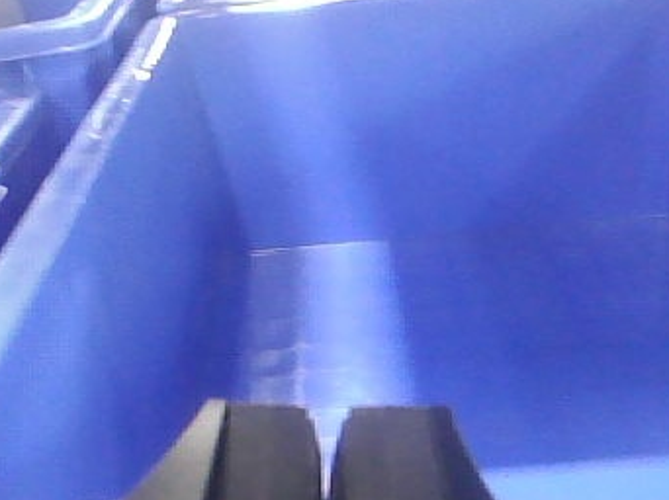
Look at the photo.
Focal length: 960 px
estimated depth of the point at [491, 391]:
49.1 centimeters
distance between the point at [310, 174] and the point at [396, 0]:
12.2 centimeters
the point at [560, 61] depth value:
59.8 centimeters
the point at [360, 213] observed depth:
63.7 centimeters
